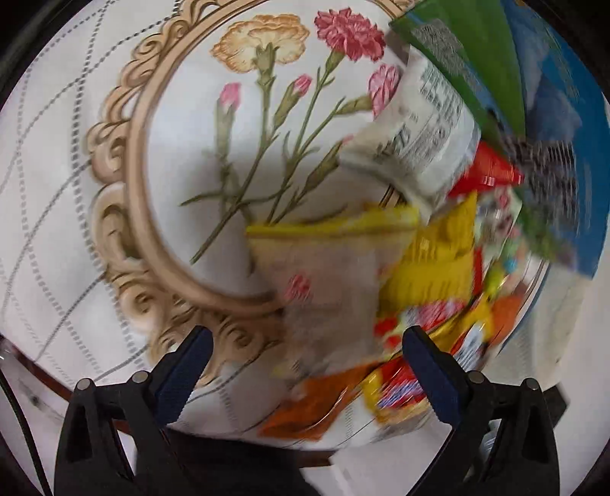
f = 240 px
Distance from camera to the spot at pixel <222, 304>: does it exceed 10 centimeters? Answer in JSON.
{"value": true}

Estimate how far the spot at pixel <270, 87> lies from the spot at pixel <222, 304> in the physical scene. Give it in cm. Answer in JSON.
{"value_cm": 12.8}

how far the spot at pixel <482, 175> from the spot at pixel <147, 330>
Give it in cm. Answer in JSON.
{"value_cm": 24.9}

How much is the distance from the spot at pixel <336, 284> to the spot at pixel <448, 311>, in cm? Answer in JSON.
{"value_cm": 14.1}

I want to know how far the spot at pixel <336, 284> is from the camera. Give it in cm. Answer in JSON.
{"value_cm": 11.2}

